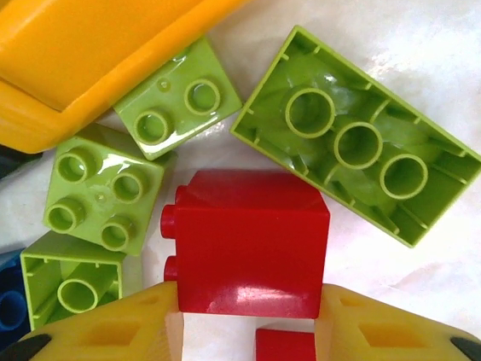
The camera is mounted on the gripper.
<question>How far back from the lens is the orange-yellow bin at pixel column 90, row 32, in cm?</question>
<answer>6.6 cm or so.</answer>
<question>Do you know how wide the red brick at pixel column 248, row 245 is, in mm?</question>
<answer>roughly 38 mm</answer>
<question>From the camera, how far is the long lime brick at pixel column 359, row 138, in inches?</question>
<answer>Roughly 3.9 in from the viewpoint.</answer>
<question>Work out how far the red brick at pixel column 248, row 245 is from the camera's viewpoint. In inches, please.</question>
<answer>It's about 3.3 in away.</answer>
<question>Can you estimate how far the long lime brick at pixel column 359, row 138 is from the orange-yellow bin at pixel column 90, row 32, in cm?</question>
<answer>About 7.5 cm apart.</answer>
